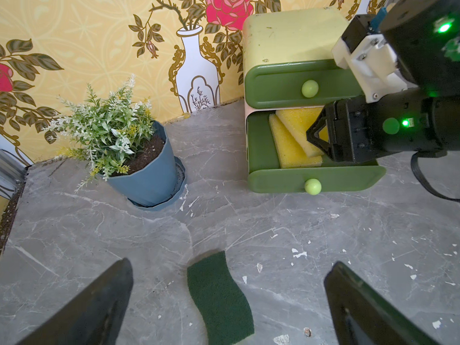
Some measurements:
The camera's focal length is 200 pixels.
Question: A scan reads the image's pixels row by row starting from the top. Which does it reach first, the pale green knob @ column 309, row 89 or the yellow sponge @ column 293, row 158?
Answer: the pale green knob

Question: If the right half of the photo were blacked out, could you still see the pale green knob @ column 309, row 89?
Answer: no

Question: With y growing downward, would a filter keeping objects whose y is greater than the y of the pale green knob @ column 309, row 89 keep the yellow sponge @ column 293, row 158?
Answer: yes

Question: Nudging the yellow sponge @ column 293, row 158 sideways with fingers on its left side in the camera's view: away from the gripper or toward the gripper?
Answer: away from the gripper

